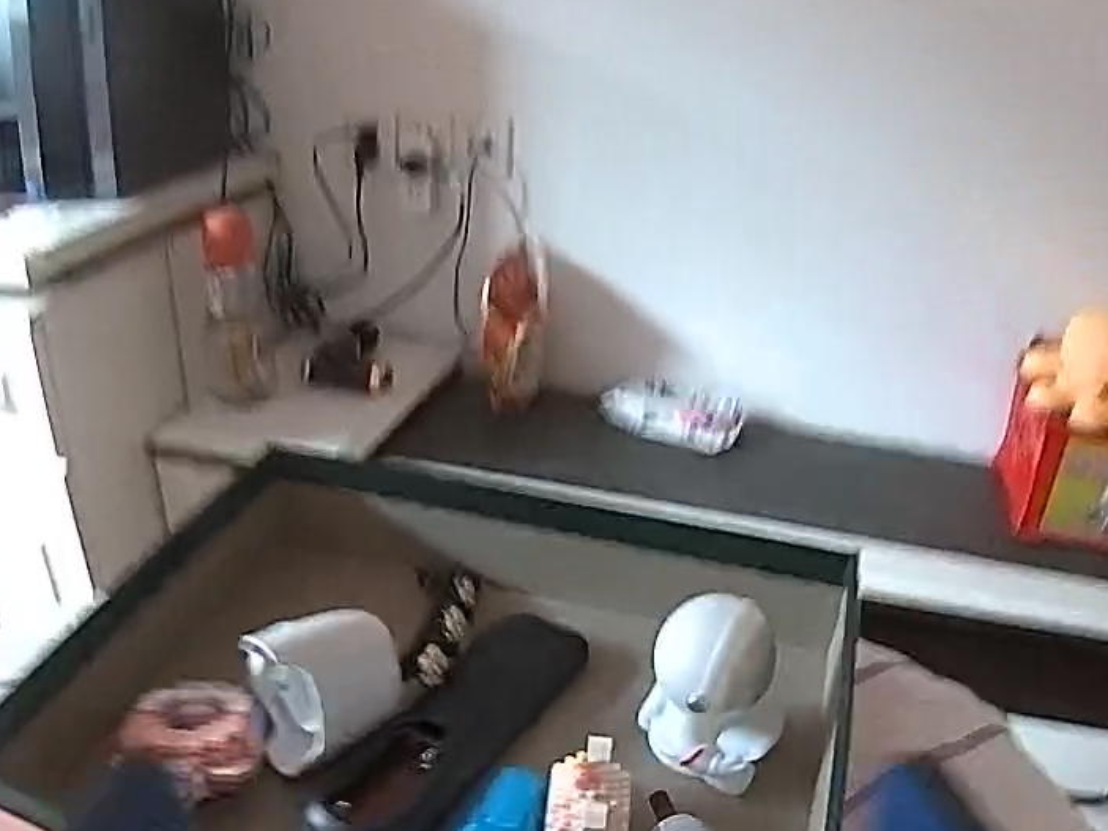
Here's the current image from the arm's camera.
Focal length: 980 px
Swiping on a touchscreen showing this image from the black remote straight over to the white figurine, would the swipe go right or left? Right
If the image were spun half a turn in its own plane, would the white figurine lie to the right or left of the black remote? Left
